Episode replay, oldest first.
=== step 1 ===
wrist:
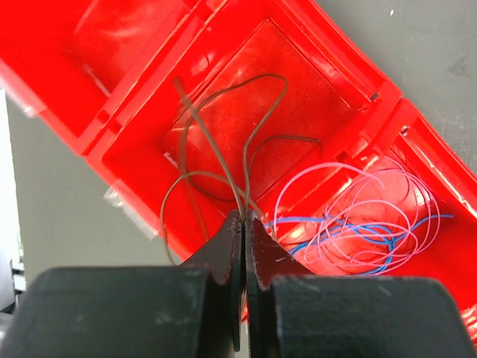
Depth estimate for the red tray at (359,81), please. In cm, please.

19

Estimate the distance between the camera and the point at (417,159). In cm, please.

20

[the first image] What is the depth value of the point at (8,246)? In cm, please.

36

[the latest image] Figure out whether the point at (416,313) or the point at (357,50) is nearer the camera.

point at (416,313)

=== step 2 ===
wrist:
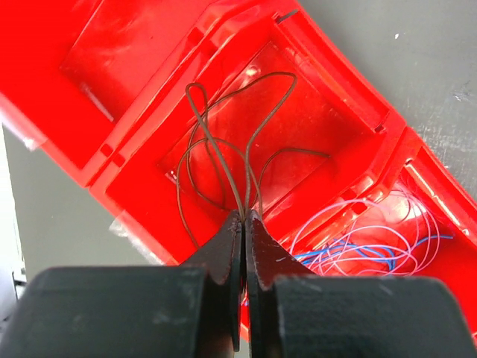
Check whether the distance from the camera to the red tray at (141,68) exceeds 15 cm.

Yes.

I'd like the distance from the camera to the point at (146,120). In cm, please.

17

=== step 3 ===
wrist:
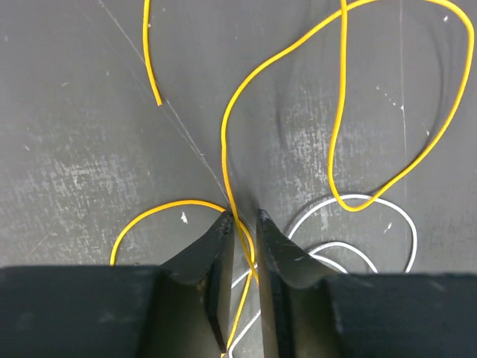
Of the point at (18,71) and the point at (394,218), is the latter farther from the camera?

Yes.

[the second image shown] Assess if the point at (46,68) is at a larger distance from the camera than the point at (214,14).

Yes.

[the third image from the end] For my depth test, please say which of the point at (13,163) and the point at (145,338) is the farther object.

point at (13,163)

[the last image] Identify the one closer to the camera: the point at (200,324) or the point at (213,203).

point at (200,324)

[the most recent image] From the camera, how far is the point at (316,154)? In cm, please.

15

